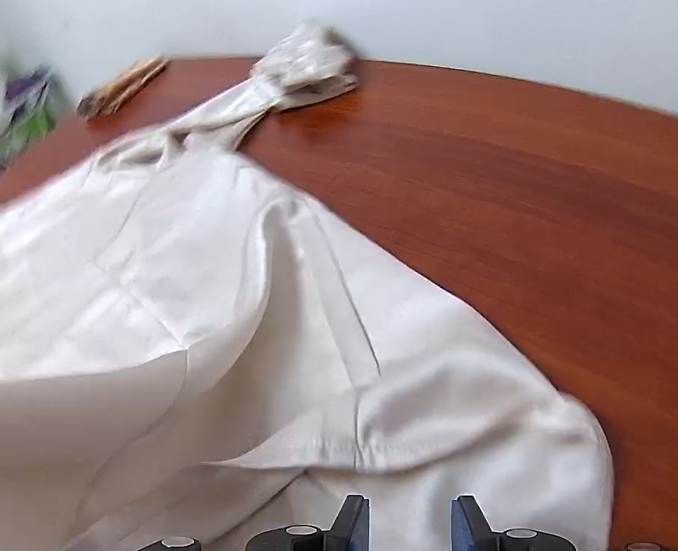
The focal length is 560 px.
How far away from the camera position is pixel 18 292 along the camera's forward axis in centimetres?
43.7

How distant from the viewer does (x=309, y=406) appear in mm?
246

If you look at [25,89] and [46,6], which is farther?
[25,89]

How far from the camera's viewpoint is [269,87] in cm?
52.0

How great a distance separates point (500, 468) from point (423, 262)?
0.14m

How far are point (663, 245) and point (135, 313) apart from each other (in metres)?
0.32

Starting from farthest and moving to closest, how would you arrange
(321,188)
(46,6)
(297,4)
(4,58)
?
(4,58) > (46,6) > (297,4) > (321,188)

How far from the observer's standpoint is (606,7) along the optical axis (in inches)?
13.29

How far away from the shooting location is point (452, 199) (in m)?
0.34

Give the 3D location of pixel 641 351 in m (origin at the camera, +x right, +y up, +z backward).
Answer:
(0.135, -0.031, -0.224)

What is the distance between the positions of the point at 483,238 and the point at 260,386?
147 millimetres

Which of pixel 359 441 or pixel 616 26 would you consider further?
pixel 616 26

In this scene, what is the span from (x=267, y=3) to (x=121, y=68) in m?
0.57

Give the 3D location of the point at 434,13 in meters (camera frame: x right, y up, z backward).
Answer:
(0.077, 0.238, -0.458)

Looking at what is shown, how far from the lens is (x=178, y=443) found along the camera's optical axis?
216 millimetres

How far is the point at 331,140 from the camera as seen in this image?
445mm

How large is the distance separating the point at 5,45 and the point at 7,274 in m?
1.69

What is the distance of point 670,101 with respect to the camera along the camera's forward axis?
345 mm

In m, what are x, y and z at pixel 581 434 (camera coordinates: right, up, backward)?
(0.094, -0.060, -0.196)

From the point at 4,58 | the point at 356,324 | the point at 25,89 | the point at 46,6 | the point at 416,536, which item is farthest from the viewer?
the point at 4,58

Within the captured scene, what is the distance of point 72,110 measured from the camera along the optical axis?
1.50 meters

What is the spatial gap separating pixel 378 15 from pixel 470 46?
104 millimetres

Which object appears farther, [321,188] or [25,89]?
[25,89]
